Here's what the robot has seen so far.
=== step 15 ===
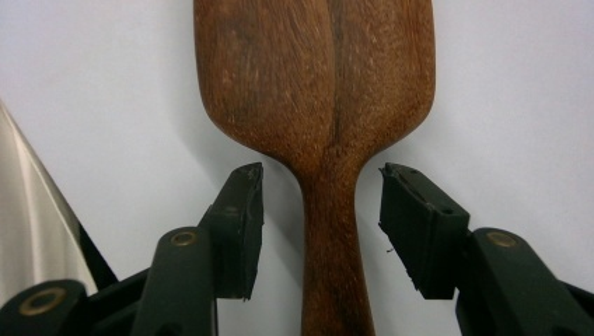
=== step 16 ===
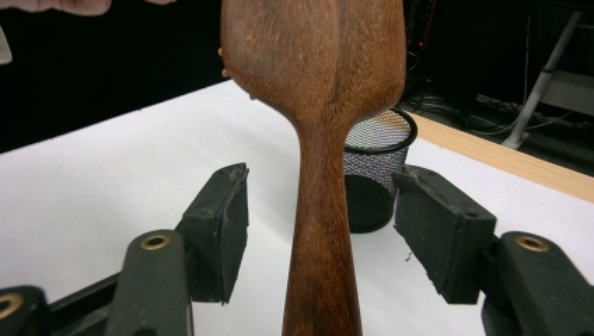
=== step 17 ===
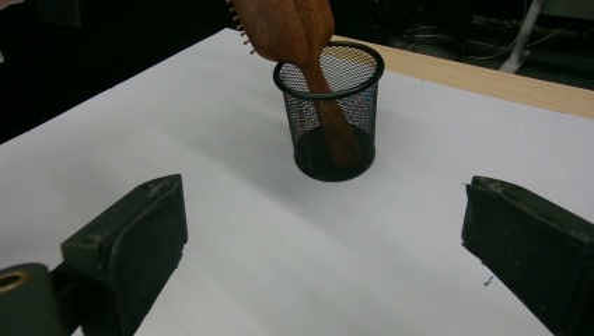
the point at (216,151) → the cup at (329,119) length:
6.2 in
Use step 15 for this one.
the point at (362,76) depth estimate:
3.1 in
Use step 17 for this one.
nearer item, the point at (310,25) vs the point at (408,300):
The point at (408,300)
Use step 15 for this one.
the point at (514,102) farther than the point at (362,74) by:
2.3 in
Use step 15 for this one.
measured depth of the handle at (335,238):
3.2 in
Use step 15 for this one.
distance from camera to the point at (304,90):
3.0 in
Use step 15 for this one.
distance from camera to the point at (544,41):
5.7 in
